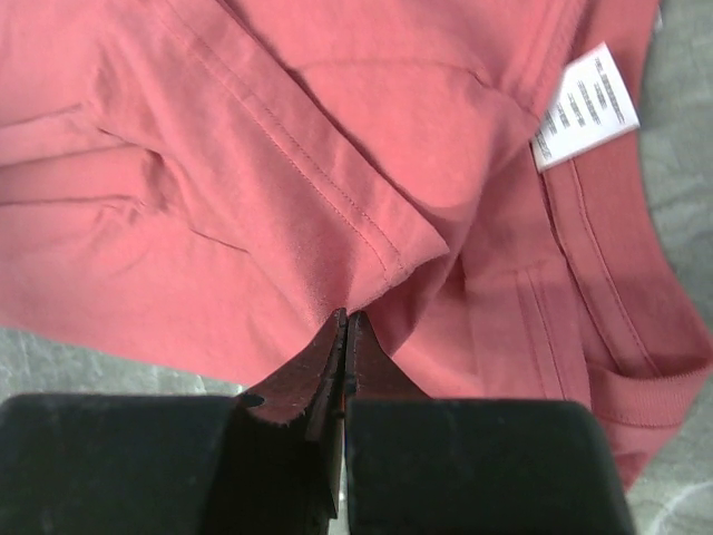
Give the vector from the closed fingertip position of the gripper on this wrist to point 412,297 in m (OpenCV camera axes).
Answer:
(0.024, -0.006, 0.020)

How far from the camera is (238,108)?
18.3 centimetres

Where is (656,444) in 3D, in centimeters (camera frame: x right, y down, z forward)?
(10.2, 6.3, 15.2)

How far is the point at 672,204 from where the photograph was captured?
140mm

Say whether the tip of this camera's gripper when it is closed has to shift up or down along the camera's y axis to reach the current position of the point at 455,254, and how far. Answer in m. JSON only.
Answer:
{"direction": "up", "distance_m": 0.022}

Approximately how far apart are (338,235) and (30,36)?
0.26m

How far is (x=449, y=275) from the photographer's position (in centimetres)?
17.3

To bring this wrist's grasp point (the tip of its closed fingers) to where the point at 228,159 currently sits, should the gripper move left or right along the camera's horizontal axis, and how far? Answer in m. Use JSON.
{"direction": "left", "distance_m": 0.052}

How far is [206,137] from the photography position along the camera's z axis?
18.7 cm

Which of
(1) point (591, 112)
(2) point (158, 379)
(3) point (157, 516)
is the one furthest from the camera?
(2) point (158, 379)

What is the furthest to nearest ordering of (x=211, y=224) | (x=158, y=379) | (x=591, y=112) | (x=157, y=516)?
1. (x=158, y=379)
2. (x=211, y=224)
3. (x=591, y=112)
4. (x=157, y=516)

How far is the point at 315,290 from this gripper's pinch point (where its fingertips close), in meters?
0.03

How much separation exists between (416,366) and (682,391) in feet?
0.31

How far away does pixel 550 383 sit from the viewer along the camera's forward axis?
153mm

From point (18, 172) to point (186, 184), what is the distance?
19.5 cm

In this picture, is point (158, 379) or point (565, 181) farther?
point (158, 379)

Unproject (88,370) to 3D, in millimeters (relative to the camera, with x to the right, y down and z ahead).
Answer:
(-235, 89, 368)

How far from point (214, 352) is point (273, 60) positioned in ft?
0.57

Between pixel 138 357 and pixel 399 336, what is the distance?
0.786 feet

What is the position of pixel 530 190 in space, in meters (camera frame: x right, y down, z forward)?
(0.057, -0.026, 0.151)

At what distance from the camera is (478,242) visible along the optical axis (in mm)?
160

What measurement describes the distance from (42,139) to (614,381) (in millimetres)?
361

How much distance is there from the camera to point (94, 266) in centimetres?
31.5

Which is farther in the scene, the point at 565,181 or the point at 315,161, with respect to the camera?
the point at 315,161

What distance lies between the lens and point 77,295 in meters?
0.34

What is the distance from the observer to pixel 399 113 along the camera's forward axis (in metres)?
0.16

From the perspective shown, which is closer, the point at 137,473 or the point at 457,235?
the point at 137,473
